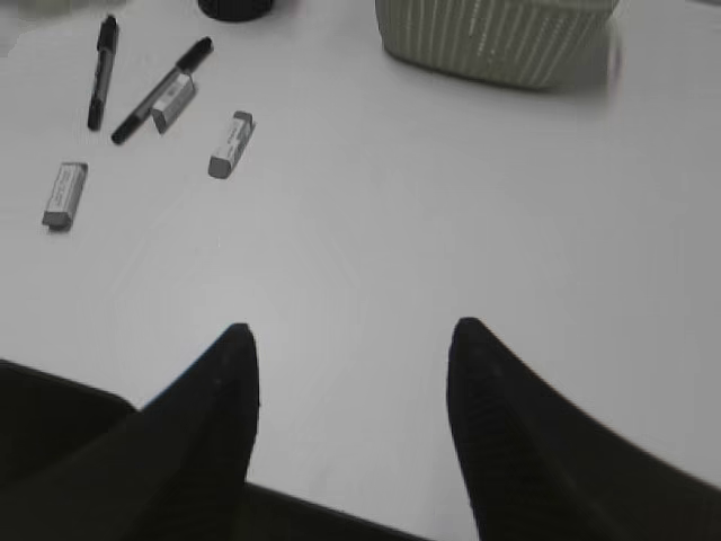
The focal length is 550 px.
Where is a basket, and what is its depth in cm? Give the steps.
Location: (497, 38)
Edge pixels: (383, 45), (586, 45)
Span in pixels = 586 − 383 = 203 px
True span ≈ 16.6 cm
Depth = focal length × true span / span in pixels = 550 × 16.6 / 203 = 45.0 cm
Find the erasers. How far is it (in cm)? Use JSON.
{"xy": [231, 145], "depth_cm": 41.5}
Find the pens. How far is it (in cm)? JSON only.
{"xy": [100, 70], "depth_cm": 45.6}
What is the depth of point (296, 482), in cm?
30.0
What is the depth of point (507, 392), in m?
0.09
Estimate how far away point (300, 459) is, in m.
0.31
